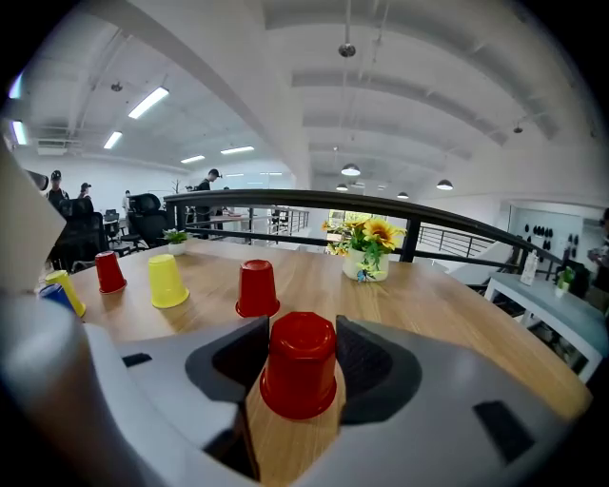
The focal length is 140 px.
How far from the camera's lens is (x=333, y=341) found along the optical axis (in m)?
0.091

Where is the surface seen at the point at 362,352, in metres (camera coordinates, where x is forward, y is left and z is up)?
(0.063, -0.031, -0.055)

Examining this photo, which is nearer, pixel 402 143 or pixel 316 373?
pixel 316 373

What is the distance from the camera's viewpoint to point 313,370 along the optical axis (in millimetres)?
76

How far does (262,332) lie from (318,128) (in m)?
4.989

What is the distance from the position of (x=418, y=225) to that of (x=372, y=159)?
18.220 feet

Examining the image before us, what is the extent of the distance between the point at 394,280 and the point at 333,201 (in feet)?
1.340

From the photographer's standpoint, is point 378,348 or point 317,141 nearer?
point 378,348

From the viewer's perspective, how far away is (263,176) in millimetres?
5022

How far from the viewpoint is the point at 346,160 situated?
5.035 m

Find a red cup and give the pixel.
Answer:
(298, 366)

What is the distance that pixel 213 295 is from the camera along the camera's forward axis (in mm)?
239

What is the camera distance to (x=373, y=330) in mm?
65

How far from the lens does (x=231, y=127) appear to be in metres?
3.392

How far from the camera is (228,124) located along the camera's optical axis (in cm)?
320.0

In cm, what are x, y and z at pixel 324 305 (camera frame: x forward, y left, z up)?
(24.7, -3.8, -10.5)

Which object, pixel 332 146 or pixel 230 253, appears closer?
pixel 230 253

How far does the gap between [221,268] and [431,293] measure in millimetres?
556
